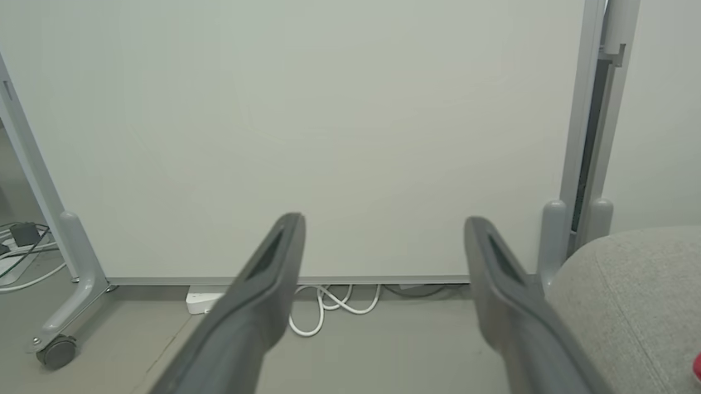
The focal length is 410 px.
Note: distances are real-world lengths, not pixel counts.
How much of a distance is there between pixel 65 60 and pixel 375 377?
751 millimetres

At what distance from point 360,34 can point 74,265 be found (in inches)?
33.87

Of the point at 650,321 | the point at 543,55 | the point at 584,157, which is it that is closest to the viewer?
the point at 650,321

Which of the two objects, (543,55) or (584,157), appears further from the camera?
(584,157)

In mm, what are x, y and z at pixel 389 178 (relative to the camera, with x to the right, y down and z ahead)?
(69, -33, 714)

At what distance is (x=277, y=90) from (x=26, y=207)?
1.415 meters

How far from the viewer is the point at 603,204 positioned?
0.665 metres

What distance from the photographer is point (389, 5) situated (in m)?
0.592

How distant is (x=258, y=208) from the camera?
78.4cm

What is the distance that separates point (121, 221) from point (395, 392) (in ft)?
2.067

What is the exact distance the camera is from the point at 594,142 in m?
0.637

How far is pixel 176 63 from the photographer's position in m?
0.684

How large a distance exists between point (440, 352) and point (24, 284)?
3.500ft

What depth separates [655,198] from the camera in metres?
0.649

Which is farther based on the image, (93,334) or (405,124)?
(93,334)

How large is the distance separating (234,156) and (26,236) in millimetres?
910

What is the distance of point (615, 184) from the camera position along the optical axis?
2.143 feet

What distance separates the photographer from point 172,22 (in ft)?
2.155

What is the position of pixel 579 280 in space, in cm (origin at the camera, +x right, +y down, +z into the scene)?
(23.2, 8.5, 38.8)

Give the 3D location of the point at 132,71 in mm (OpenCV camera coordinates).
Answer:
(-361, -208, 702)

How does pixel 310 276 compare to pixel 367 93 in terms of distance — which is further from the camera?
pixel 310 276

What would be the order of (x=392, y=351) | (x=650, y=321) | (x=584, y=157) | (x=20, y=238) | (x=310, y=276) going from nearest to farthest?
(x=650, y=321) < (x=584, y=157) < (x=392, y=351) < (x=310, y=276) < (x=20, y=238)

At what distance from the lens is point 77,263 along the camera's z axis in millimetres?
906
